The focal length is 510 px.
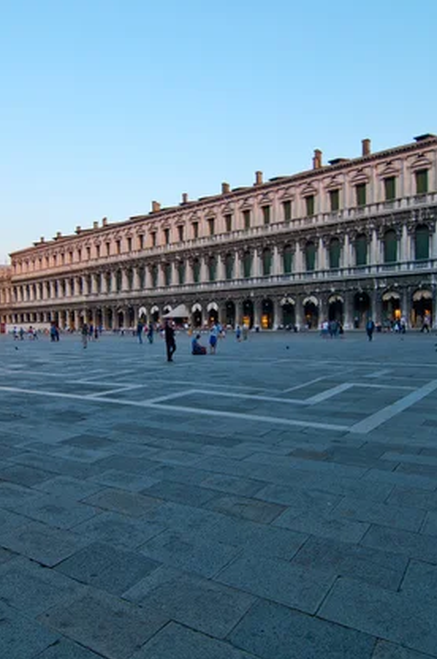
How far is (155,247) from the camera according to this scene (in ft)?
191

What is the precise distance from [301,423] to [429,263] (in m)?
35.0

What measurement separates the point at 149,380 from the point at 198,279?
139 ft

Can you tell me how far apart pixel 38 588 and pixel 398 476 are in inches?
132

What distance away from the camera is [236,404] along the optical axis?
8678 millimetres

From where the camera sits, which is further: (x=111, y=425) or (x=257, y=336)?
(x=257, y=336)

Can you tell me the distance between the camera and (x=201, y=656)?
7.49 ft

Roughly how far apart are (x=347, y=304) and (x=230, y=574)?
4122 cm

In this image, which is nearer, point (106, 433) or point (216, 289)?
point (106, 433)

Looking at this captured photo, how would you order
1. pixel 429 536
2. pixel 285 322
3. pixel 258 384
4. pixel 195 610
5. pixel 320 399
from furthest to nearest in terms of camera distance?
1. pixel 285 322
2. pixel 258 384
3. pixel 320 399
4. pixel 429 536
5. pixel 195 610

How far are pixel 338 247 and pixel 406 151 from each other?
879 centimetres

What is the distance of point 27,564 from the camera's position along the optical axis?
10.1 ft

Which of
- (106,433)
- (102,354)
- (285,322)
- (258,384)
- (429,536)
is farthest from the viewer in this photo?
(285,322)

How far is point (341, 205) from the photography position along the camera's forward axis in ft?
142

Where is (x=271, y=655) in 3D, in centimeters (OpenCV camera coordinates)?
(24, 149, 231)

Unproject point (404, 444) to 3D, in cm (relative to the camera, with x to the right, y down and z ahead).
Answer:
(213, 132, 596)

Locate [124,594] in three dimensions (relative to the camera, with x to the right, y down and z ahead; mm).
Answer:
(-526, 1474, 2764)

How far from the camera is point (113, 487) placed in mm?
4432

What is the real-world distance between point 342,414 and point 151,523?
4767 millimetres

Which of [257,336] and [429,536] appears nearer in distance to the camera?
[429,536]

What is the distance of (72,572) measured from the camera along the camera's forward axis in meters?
2.98

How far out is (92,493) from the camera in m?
4.27

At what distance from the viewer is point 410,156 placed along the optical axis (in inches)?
1558
